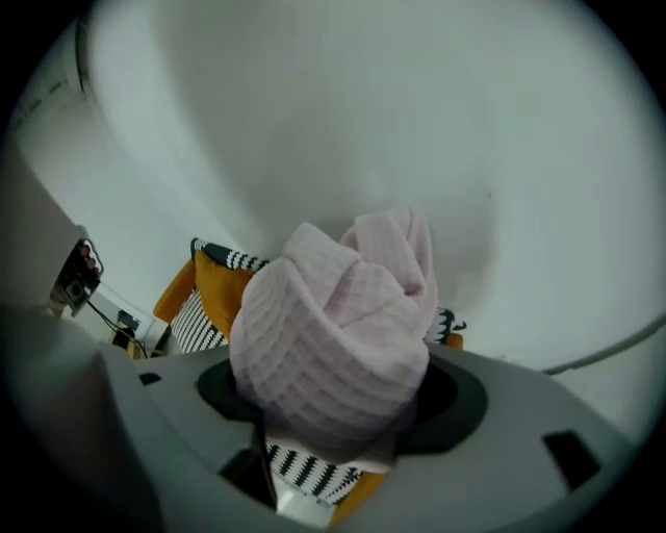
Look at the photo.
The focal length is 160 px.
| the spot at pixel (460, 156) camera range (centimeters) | 9.0 |
